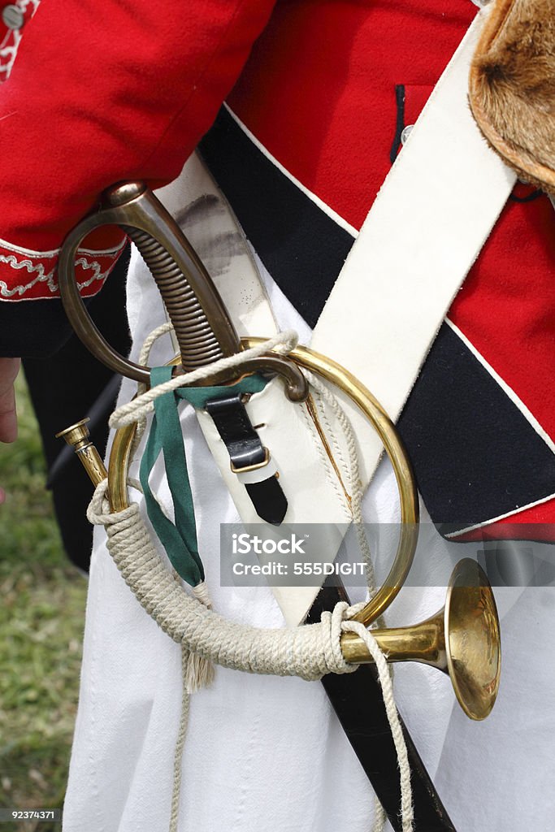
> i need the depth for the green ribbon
0.967 m
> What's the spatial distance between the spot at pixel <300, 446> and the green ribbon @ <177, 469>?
0.088 m
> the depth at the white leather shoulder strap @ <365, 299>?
0.937 m
